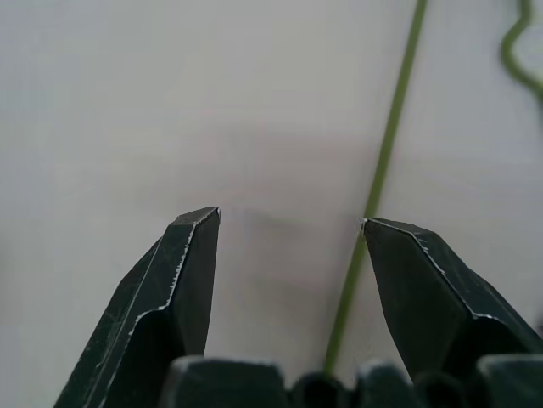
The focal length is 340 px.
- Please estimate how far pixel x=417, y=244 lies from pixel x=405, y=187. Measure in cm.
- ~6 cm.
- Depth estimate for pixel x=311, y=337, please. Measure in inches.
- ~4 in.
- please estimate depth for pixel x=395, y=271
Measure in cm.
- ~8 cm.
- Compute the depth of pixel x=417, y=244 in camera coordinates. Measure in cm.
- ~7 cm.
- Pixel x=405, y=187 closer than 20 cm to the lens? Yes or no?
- Yes.
